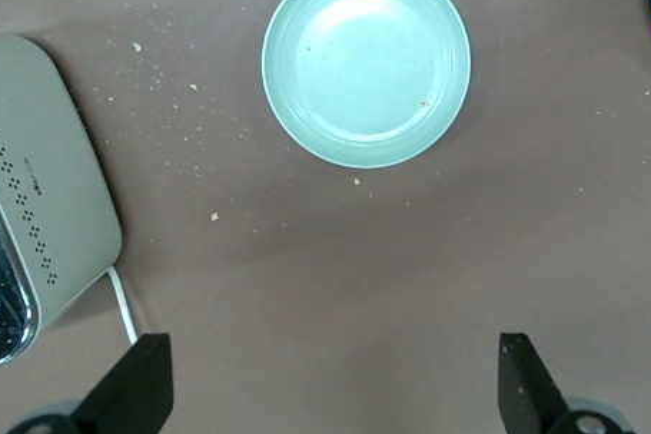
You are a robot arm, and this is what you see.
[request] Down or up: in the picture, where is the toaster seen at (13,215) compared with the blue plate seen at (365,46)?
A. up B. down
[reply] B
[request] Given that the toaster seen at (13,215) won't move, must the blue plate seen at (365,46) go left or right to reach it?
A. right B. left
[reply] B
